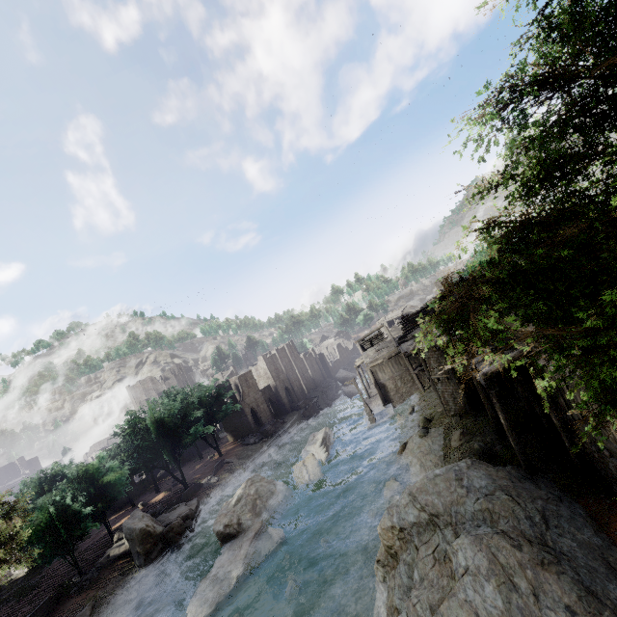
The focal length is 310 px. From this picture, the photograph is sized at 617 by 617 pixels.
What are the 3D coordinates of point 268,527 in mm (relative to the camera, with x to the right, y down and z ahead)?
(-3029, 16607, 23359)

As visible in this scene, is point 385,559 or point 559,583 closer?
point 559,583

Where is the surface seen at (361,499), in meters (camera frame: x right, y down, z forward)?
(3.97, 14.46, 23.31)

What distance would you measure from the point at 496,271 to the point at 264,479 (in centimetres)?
3136

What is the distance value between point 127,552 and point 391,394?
3217 cm

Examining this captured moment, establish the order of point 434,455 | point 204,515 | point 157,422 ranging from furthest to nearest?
point 157,422
point 204,515
point 434,455

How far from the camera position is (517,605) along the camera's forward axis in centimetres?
836

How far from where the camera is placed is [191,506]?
3316cm

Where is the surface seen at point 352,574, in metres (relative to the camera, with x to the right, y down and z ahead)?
(2.40, 14.51, 16.86)

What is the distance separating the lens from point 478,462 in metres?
14.9

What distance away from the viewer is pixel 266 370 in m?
62.4

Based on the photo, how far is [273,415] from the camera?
5950 centimetres

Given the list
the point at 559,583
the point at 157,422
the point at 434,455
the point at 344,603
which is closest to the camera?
the point at 559,583

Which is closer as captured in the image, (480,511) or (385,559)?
(480,511)

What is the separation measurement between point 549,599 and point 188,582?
960 inches

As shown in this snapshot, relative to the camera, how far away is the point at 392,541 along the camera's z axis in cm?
1359

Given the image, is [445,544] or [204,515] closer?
[445,544]

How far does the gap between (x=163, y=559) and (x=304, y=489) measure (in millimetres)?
13085

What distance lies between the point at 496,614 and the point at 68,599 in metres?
31.8

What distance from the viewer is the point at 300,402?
6381cm

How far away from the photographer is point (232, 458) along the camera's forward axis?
45125 mm

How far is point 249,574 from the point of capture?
20703mm

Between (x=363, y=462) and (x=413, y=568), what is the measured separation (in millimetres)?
17825
